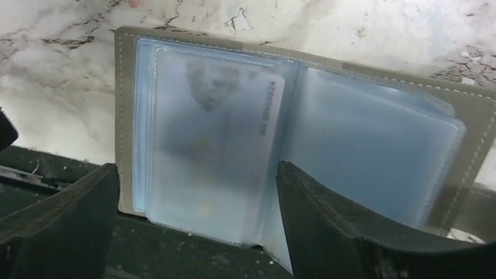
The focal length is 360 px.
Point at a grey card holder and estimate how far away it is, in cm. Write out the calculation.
Position in the image: (212, 109)
Opposite edges: (116, 125), (464, 193)
Apparent span = √((464 − 116)² + (193 − 125)²) = 355 px
Actual span ≈ 16.4 cm
Depth = focal length × actual span ÷ apparent span = 360 × 16.4 ÷ 355 = 16.6 cm
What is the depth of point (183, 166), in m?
0.17
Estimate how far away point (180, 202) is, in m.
0.18
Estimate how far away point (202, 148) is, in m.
0.17
